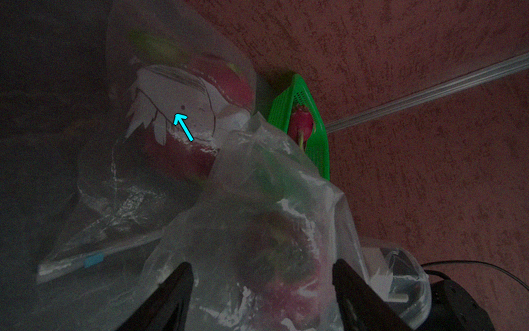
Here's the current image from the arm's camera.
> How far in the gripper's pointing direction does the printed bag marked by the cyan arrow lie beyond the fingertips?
4.9 inches
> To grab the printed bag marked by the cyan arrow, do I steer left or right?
left
